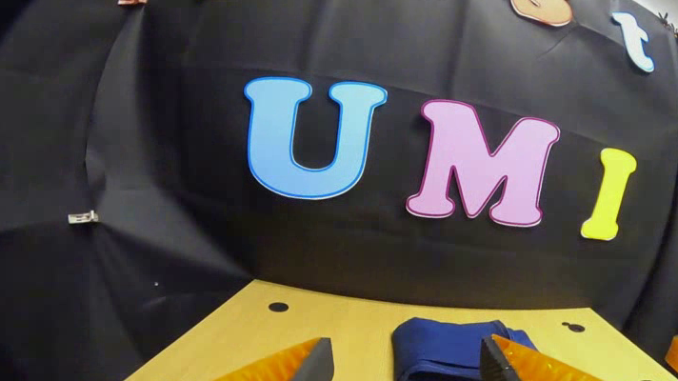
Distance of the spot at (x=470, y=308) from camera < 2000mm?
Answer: yes
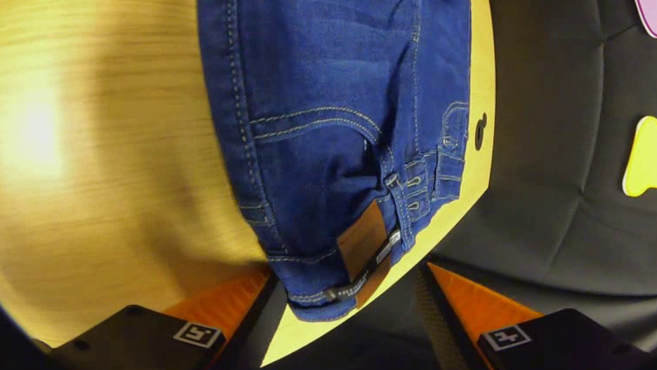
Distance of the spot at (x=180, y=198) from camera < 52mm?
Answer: no
